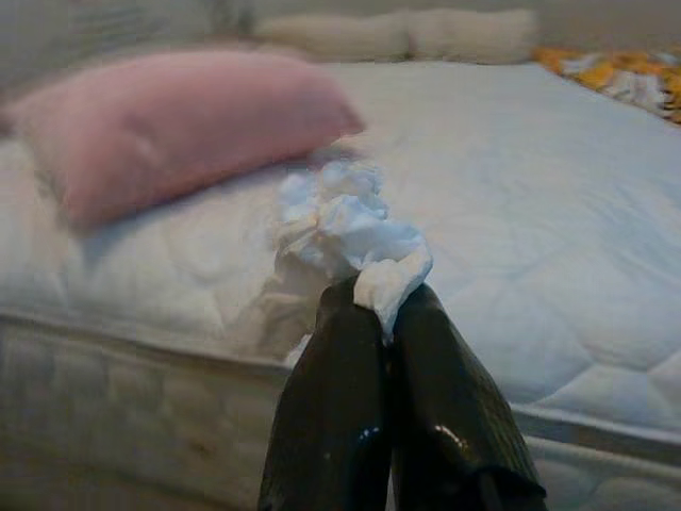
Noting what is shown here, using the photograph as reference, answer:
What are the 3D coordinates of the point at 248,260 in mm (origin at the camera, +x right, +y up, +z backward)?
(-95, -4, -432)

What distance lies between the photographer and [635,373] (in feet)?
1.14

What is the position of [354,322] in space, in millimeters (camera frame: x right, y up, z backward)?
(2, -10, -69)

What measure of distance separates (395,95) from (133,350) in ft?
2.32

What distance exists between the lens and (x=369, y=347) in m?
0.07

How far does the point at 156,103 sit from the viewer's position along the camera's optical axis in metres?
0.46

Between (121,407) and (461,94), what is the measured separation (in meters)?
0.86

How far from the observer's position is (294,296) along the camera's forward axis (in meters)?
0.11

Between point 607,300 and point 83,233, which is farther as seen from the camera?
point 83,233

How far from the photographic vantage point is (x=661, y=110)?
849 millimetres

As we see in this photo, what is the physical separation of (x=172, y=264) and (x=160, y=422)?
0.642ft

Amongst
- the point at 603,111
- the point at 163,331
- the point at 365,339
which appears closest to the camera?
the point at 365,339

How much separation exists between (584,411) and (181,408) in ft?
1.30

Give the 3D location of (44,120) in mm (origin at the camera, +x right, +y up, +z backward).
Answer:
(-326, 148, -469)

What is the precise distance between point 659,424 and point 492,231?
222 millimetres

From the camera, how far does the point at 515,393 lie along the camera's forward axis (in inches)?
14.14

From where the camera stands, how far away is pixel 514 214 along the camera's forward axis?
0.50 meters

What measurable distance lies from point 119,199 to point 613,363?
49.6cm

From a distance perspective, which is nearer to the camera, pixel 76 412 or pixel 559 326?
pixel 559 326

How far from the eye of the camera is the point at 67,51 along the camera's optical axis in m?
0.88

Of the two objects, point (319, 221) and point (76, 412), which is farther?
point (76, 412)

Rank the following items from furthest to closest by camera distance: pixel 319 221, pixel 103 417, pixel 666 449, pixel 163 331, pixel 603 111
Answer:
pixel 603 111
pixel 103 417
pixel 163 331
pixel 666 449
pixel 319 221

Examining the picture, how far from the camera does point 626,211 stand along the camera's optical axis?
51.3cm
